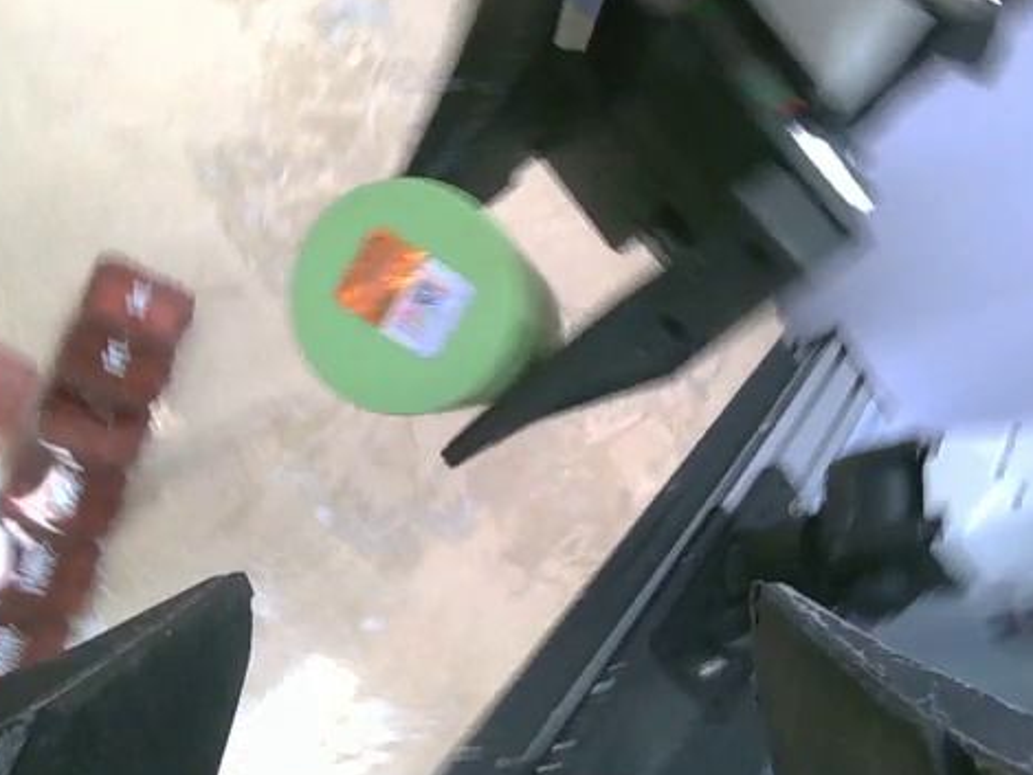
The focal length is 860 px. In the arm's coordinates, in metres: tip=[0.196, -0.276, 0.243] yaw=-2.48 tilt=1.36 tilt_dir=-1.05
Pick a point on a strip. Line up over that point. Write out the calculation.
Strip: at (58, 492)
Where the gripper would land: (174, 757)
Offset right in the image ≈ -0.062 m
Offset up in the image ≈ 0.080 m
Image right, in the arm's axes = (cos(yaw), sin(yaw)) = (cos(-2.48), sin(-2.48)) = (-0.789, -0.614)
Image up, in the arm's axes = (-sin(yaw), cos(yaw)) = (0.614, -0.789)
Move = offset right * image right + offset up * image up = -0.062 * (-0.789, -0.614) + 0.080 * (0.614, -0.789) = (0.098, -0.025) m
New position = tip + move = (0.196, -0.276) + (0.098, -0.025) = (0.294, -0.301) m
Length of the move = sqrt(0.098^2 + (-0.025)^2) = 0.101 m
Lined up already (within 0.02 m)? 0.101 >= 0.02, so no
